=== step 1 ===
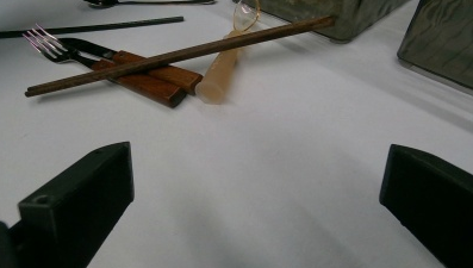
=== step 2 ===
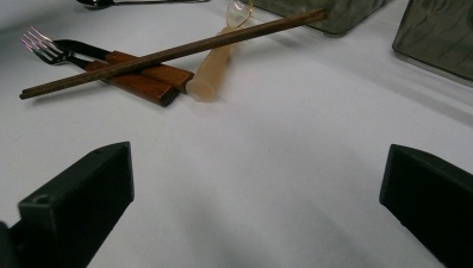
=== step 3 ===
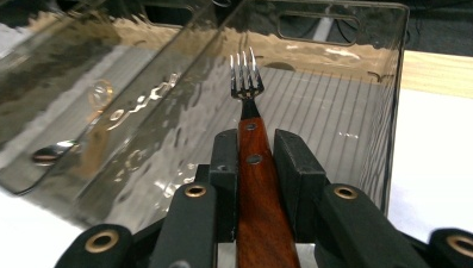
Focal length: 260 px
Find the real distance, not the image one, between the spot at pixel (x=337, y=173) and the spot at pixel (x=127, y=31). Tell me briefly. 34.5 cm or so.
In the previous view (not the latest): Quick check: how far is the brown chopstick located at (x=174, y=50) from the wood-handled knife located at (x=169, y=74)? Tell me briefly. Around 2.1 cm.
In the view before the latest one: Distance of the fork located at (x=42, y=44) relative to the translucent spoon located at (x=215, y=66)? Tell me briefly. It's about 21.0 cm.
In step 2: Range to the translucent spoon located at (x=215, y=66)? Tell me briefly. 18.5 cm, roughly.
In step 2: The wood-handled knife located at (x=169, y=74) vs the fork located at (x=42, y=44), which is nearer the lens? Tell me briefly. Should be the wood-handled knife.
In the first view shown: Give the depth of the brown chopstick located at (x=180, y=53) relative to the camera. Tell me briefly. The depth is 19.6 cm.
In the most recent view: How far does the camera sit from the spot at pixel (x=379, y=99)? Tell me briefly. It's about 23.1 cm away.
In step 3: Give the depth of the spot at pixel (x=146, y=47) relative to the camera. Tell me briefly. I'd estimate 37.6 cm.
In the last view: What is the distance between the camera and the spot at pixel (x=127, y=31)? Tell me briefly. Close to 37.5 cm.
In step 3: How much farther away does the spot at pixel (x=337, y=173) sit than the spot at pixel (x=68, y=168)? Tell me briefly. That's about 4.5 cm.
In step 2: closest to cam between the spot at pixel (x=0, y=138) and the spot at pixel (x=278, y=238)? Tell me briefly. That would be the spot at pixel (x=278, y=238).
